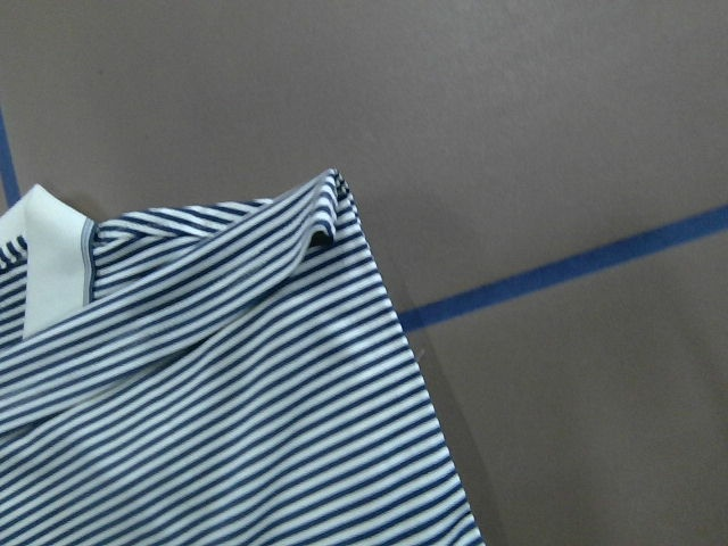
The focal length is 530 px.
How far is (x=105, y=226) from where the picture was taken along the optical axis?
0.902 ft

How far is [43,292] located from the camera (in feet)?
0.909

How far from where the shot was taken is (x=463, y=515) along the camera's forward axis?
0.220 metres

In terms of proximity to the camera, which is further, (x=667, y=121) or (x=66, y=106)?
(x=66, y=106)

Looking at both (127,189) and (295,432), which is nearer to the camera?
(295,432)

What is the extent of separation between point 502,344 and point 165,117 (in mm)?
206

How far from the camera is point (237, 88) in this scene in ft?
0.888

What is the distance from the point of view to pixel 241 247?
25.0cm

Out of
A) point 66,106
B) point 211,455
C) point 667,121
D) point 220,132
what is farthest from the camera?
point 66,106

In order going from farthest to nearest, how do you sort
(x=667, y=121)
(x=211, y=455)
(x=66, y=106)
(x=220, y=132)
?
(x=66, y=106) > (x=220, y=132) > (x=211, y=455) > (x=667, y=121)

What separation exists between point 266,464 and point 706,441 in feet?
0.604

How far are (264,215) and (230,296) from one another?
0.041 meters

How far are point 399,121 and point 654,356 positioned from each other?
152mm

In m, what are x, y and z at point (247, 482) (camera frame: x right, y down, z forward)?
(-0.054, 0.096, 0.240)

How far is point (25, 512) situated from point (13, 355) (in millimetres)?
80

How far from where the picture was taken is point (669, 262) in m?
0.218

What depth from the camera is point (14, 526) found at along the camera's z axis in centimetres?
26.8

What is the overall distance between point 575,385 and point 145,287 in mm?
202

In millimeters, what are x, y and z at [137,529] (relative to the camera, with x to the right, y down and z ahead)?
(-109, 124, 251)

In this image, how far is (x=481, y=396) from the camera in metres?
0.229

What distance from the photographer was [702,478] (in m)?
0.208

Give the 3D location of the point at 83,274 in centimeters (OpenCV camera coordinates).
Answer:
(-14.6, 0.2, 27.3)

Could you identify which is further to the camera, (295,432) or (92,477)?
(92,477)
